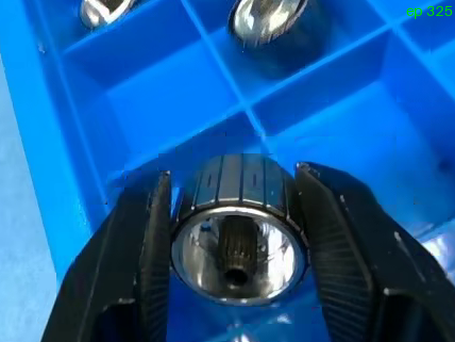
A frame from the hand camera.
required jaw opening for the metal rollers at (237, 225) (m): 0.028
